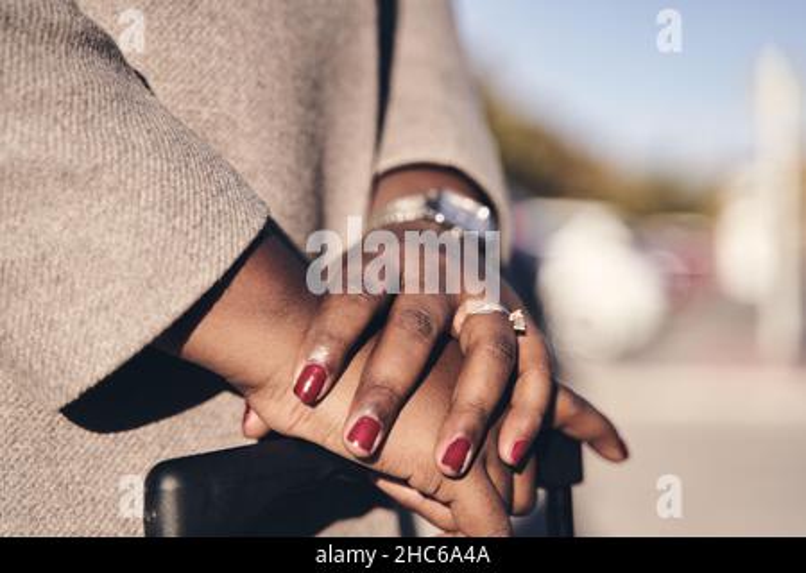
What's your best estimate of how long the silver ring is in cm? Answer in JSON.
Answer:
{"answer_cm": 2.3}
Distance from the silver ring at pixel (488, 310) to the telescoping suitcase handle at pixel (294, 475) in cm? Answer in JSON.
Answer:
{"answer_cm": 8.3}
